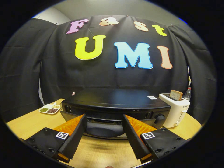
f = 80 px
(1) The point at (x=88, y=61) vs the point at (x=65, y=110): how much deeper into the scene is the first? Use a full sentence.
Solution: Relative to the camera, the point at (x=88, y=61) is deeper than the point at (x=65, y=110) by 18.2 in.
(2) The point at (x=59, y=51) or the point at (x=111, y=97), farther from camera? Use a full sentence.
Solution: Comparing how far the point at (x=59, y=51) and the point at (x=111, y=97) are from the camera, the farther is the point at (x=59, y=51).
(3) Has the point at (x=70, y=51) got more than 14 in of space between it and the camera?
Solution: Yep
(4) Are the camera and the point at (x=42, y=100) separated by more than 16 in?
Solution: Yep
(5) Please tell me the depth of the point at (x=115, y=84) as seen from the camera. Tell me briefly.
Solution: The camera depth at the point at (x=115, y=84) is 25.6 in.
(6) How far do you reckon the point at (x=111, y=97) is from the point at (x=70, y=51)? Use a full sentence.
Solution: The distance from the point at (x=111, y=97) to the point at (x=70, y=51) is 28.8 in.
